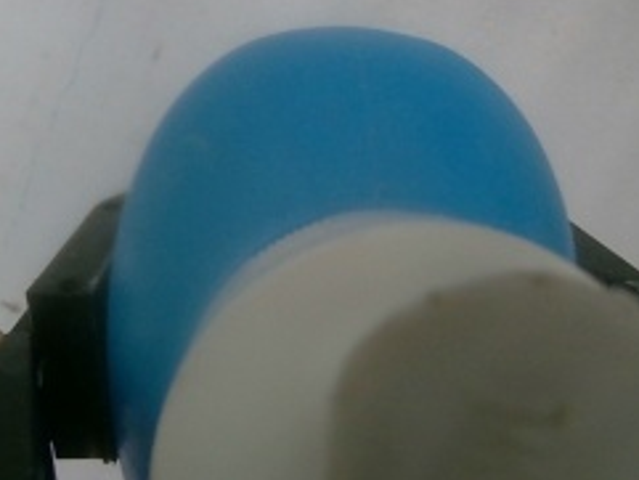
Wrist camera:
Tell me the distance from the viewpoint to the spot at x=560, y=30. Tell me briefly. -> From where the picture was taken, the spot at x=560, y=30 is about 222 mm away.
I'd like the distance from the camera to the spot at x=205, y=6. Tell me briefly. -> Relative to the camera, the spot at x=205, y=6 sits at a depth of 204 mm.
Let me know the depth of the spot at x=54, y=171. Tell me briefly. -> The spot at x=54, y=171 sits 206 mm from the camera.
